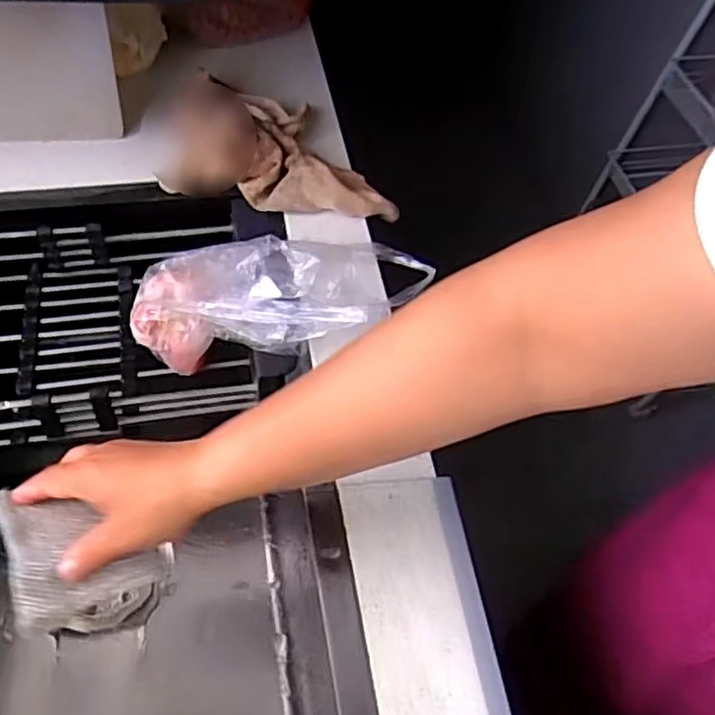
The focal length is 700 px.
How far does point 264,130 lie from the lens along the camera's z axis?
24.38 inches

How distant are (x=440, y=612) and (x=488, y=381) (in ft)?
0.59

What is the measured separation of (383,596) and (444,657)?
5.0cm

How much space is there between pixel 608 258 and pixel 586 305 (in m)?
0.02

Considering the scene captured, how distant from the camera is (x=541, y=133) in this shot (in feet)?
5.39

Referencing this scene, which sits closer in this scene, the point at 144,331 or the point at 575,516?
the point at 144,331

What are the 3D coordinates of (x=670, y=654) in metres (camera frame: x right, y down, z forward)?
(0.206, 0.196, 0.520)

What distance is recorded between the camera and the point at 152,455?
1.368ft

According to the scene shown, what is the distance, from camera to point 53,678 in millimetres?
559

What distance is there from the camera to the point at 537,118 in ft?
5.25

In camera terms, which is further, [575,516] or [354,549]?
[575,516]

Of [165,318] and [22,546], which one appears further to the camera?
[165,318]

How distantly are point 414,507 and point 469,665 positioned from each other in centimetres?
10.1

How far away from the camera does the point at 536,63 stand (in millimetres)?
1456

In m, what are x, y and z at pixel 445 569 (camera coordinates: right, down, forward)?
(0.054, 0.137, 0.484)

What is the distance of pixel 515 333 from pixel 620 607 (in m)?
0.35

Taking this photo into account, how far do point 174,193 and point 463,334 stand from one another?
0.38 meters

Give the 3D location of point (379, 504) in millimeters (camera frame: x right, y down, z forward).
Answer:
(13, 101, 506)

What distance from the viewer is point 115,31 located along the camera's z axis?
0.65 metres

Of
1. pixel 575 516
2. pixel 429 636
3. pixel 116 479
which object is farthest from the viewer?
pixel 575 516

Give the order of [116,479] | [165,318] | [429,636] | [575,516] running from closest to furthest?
[116,479] → [429,636] → [165,318] → [575,516]

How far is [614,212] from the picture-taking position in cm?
34.6

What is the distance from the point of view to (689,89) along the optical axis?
1.13 m
